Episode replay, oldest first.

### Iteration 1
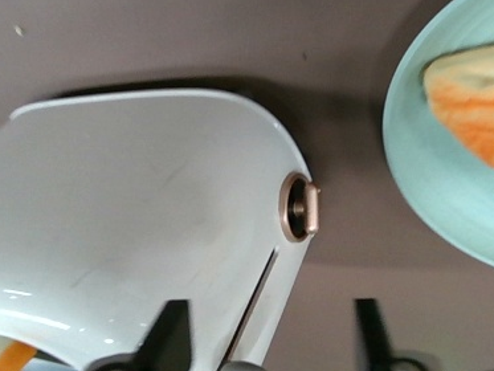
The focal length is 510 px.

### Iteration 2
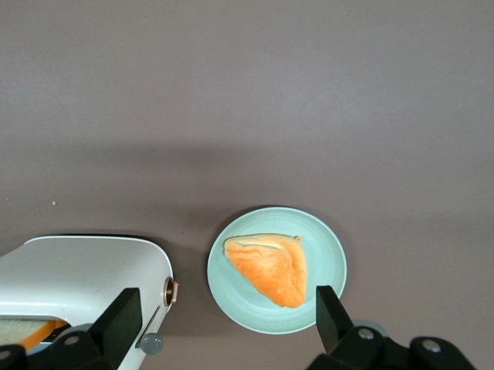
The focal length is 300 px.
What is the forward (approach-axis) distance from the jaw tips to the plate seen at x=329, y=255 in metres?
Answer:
Measured along the approach axis, the fingertips are short of the plate seen at x=329, y=255 by 0.272m.

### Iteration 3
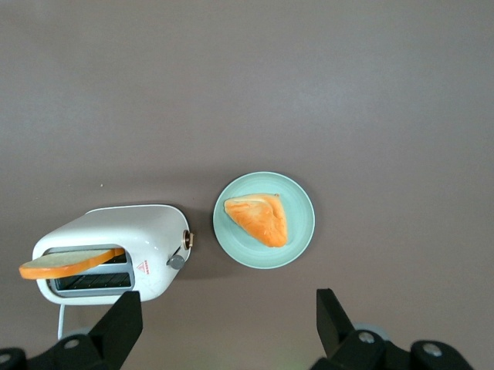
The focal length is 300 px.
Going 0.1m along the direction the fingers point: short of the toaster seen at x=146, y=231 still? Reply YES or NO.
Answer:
YES.
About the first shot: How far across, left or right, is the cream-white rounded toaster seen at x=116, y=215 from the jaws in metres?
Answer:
The lateral shift required before the jaws line up with the cream-white rounded toaster seen at x=116, y=215 is 0.075m left.
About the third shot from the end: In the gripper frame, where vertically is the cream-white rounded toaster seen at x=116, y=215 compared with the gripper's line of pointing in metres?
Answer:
Looking through the wrist camera, the vertical separation between the gripper's forward line and the cream-white rounded toaster seen at x=116, y=215 is 0.009m up.
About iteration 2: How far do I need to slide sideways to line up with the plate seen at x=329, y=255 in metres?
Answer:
Compared with the fingertips, the plate seen at x=329, y=255 sits off to the side by 0.124m right.
